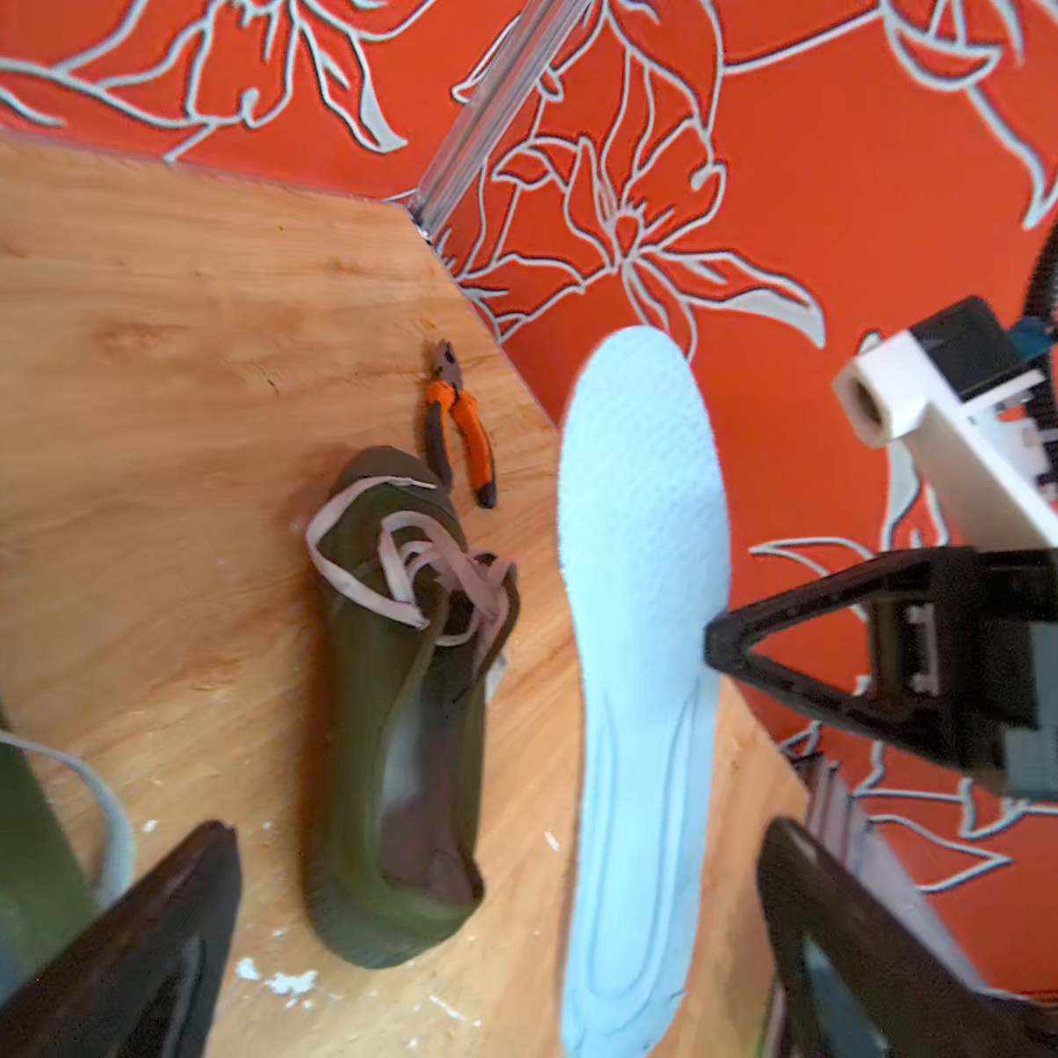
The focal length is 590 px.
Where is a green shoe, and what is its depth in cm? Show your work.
Position in the image: (424, 604)
Endpoints: (412, 957), (413, 457)
Size in pixels = √((413 − 412)² + (957 − 457)²) = 500 px
Physical size ≈ 25.2 cm
Depth = focal length × physical size / size in pixels = 590 × 25.2 / 500 = 29.7 cm
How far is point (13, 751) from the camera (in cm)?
18.4
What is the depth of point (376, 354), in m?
0.498
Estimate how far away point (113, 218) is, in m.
0.394
